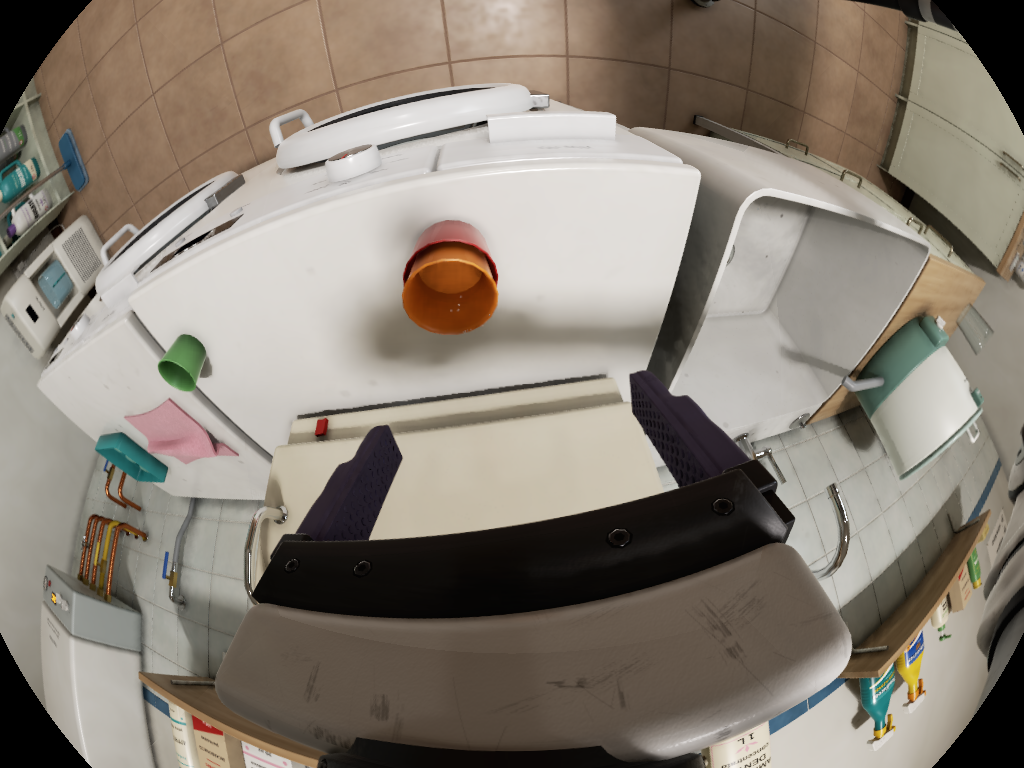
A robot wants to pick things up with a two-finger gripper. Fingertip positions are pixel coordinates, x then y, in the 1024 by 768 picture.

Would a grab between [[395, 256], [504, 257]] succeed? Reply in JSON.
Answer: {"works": true}

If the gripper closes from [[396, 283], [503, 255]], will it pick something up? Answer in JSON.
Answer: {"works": true}

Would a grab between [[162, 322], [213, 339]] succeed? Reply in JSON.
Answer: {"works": false, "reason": "slips"}

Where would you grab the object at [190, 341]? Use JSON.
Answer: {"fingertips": [[166, 326], [218, 366]]}

